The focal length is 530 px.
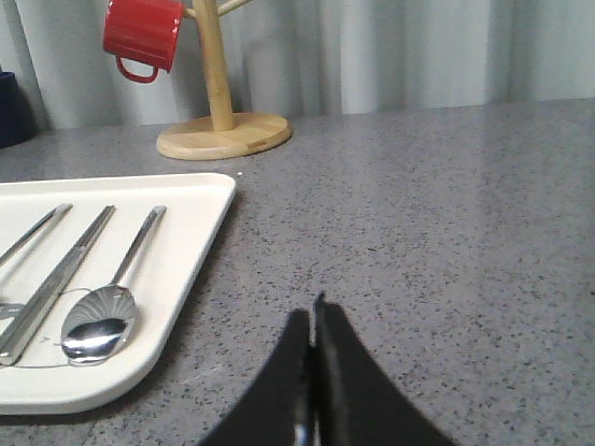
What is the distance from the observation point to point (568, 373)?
23.2 cm

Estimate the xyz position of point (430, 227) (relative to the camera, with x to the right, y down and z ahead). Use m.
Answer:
(0.092, 0.003, 0.363)

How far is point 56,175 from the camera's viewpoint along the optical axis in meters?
0.526

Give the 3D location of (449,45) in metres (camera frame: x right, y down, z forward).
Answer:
(0.179, -0.209, 0.616)

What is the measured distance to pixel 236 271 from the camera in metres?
0.334

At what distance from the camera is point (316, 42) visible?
63.4 centimetres

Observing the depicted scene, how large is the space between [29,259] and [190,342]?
0.164 m

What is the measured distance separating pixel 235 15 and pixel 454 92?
279mm

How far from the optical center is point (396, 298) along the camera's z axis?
292mm

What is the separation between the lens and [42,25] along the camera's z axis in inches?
25.51

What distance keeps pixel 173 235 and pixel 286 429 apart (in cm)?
32.3

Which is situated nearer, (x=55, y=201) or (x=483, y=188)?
(x=483, y=188)

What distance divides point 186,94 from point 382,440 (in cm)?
65.4

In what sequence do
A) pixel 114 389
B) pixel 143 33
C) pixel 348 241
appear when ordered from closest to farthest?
pixel 114 389 < pixel 348 241 < pixel 143 33

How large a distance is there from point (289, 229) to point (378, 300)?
108 millimetres

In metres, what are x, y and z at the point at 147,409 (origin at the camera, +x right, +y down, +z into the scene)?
(-0.064, 0.080, 0.235)

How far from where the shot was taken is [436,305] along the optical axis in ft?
0.928

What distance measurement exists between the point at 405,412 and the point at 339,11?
59.6 centimetres

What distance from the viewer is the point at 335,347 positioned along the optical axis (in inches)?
3.69

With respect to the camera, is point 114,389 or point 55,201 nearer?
point 114,389

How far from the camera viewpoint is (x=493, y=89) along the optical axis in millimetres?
632

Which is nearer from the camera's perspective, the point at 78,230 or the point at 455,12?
the point at 78,230

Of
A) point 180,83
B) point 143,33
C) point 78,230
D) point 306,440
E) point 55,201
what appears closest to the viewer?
point 306,440
